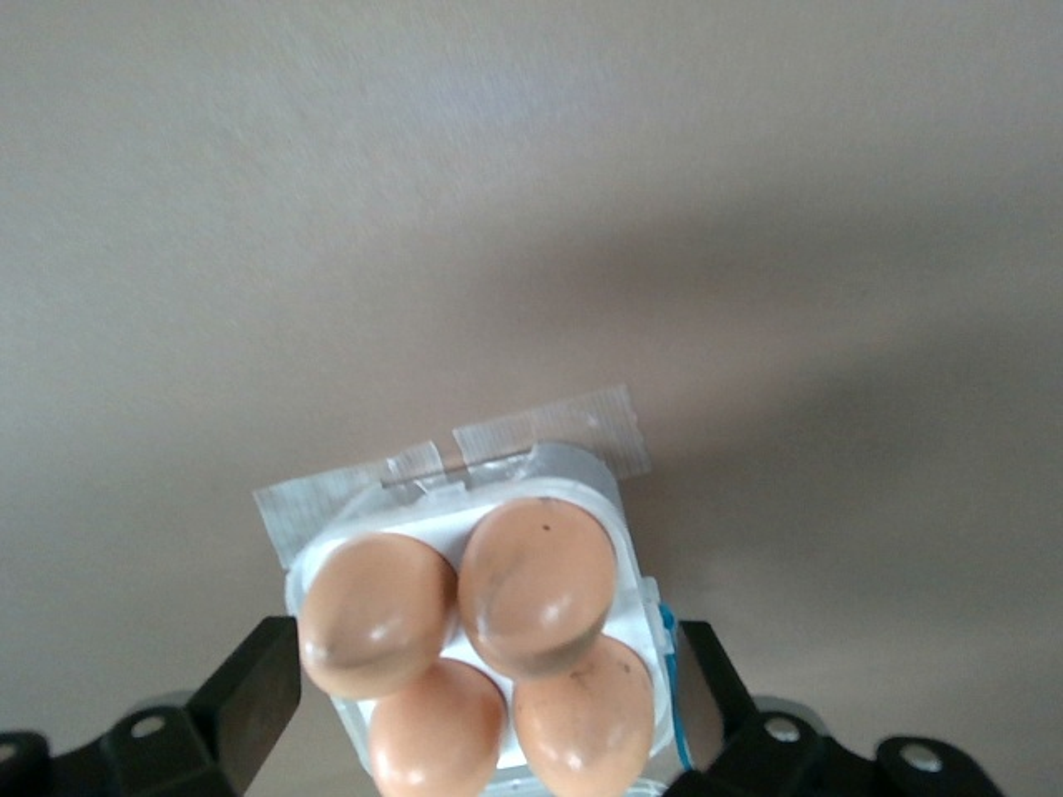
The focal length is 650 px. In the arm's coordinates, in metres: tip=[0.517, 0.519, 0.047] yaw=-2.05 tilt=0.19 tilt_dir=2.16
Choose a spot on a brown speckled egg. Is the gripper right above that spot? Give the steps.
Brown speckled egg: pixel (582, 721)
Where the gripper would land: (493, 634)
Error right in the picture ≈ 0.023 m
Error up in the picture ≈ -0.026 m
Picture right, in the arm's axes = (cos(yaw), sin(yaw)) = (cos(-2.05), sin(-2.05)) = (-0.461, -0.887)
Picture up, in the arm's axes = (-sin(yaw), cos(yaw)) = (0.887, -0.461)
Move = error right · picture right + error up · picture up = 0.023 · (-0.461, -0.887) + (-0.026) · (0.887, -0.461) = (-0.034, -0.008) m
New position = tip + move = (0.517, 0.519) + (-0.034, -0.008) = (0.483, 0.511) m
Length of the move = √((-0.034)² + (-0.008)²) = 0.035 m
Lined up (within 0.02 m)? 0.035 ≥ 0.02, so no
